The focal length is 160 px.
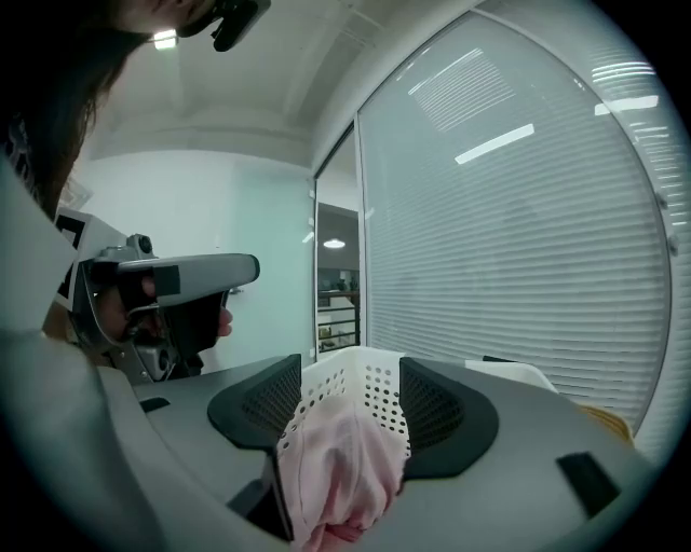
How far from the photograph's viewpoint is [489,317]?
375mm

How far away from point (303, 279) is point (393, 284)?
3.888 ft

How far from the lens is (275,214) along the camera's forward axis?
1.58 m

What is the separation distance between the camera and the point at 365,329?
85.6cm

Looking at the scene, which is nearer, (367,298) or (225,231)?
(367,298)

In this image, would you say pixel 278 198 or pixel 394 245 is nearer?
pixel 394 245

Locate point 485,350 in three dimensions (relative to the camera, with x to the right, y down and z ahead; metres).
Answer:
(0.417, 0.229, 0.372)

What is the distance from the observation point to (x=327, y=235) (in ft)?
8.31

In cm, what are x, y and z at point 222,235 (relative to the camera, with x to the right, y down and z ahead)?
(-117.1, -37.3, 131.9)

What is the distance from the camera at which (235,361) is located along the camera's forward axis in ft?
4.20

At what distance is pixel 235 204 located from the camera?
137.9 cm

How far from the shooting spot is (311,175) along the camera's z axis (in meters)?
1.81

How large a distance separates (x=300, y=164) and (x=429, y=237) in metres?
2.17

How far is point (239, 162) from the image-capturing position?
1382 millimetres

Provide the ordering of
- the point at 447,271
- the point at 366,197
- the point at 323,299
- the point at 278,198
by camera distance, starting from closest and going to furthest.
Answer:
1. the point at 447,271
2. the point at 366,197
3. the point at 278,198
4. the point at 323,299

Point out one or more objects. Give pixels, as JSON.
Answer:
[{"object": "basket wall", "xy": [377, 411]}, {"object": "pink cloth", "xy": [340, 474]}]

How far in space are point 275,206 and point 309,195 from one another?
1.396ft

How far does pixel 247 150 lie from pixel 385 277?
234.5cm
